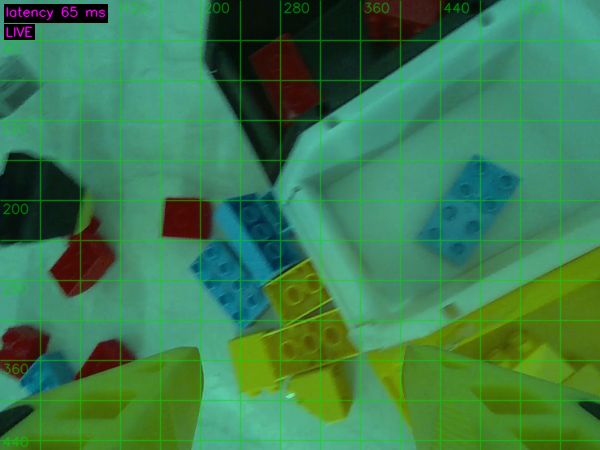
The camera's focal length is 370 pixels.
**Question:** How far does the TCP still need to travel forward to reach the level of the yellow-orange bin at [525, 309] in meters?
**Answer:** 0.060 m

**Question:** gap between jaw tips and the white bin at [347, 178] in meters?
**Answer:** 0.193 m

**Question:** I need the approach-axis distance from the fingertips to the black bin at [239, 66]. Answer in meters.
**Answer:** 0.223 m

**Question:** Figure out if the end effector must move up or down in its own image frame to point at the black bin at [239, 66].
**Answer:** up

